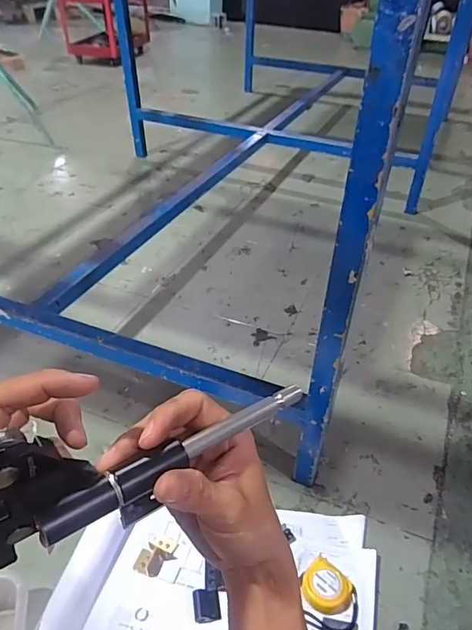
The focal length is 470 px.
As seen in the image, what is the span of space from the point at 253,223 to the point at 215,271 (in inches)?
11.24

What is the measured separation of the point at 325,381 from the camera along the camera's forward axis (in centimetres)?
66.8

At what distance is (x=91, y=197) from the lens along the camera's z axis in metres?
1.67

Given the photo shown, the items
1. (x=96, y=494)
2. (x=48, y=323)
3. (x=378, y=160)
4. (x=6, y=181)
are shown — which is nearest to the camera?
(x=96, y=494)

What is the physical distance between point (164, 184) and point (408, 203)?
84.9 cm

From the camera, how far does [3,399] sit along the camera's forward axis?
0.22 meters

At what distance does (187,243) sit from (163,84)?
1.56 meters

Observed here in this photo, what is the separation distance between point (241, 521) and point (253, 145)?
152.2cm

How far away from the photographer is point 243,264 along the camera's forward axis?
53.73 inches

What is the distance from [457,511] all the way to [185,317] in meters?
0.74

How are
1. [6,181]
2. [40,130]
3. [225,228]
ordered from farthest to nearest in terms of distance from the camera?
[40,130] > [6,181] > [225,228]

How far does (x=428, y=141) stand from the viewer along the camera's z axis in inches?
57.48

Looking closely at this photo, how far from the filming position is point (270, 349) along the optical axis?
3.599 ft

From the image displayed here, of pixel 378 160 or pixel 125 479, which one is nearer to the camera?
pixel 125 479

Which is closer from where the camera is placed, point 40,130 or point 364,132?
point 364,132

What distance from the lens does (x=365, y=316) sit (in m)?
1.22

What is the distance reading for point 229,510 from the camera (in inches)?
10.25

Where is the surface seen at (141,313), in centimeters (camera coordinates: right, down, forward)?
(-24.1, -0.1, 120.1)

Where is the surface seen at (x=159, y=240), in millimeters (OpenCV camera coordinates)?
(-236, -225, 1468)

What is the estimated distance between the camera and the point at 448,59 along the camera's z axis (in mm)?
1305

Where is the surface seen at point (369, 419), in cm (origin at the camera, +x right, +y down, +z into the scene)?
(27.6, 21.8, 94.8)

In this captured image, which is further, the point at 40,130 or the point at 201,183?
the point at 40,130

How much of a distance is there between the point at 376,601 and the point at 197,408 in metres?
0.57
